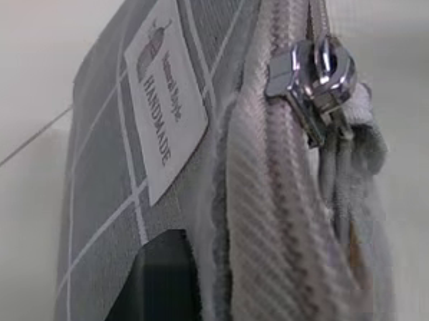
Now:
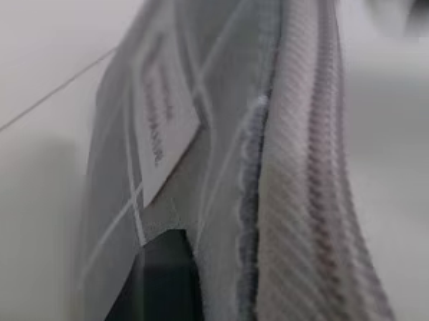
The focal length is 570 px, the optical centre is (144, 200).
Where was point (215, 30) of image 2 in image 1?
moved
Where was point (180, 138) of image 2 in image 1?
moved
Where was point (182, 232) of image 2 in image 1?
on the gripper
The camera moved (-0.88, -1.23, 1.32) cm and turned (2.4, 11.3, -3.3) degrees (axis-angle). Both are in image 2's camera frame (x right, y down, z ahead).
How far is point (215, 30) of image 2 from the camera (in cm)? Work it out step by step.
Same point in image 1: it moved, so can't triangulate
Depth by eye ≈ 10.8 cm
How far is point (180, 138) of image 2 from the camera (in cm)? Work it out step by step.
Same point in image 1: it moved, so can't triangulate
Depth by eye ≈ 10.9 cm
